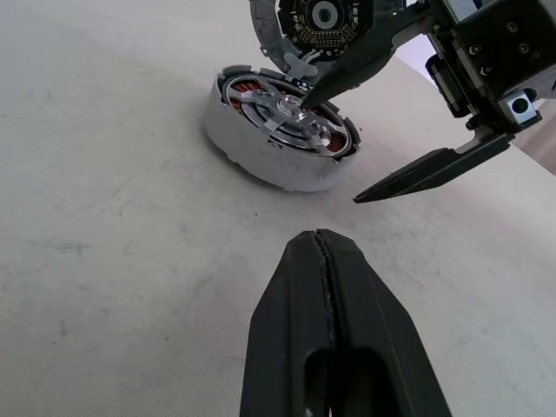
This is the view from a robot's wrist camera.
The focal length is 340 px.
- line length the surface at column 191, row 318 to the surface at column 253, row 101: 130 mm
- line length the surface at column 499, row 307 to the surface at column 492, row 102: 128 mm
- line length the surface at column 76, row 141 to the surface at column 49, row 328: 91 mm
